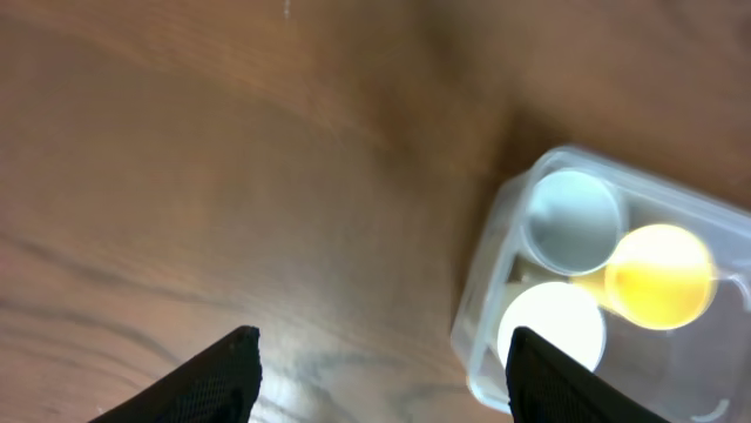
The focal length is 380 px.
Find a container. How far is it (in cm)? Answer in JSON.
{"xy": [678, 368], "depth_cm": 36.7}
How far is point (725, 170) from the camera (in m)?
0.384
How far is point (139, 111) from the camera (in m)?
0.342
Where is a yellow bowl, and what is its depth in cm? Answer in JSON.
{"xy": [661, 282], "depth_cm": 28.8}
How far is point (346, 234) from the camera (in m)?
0.351
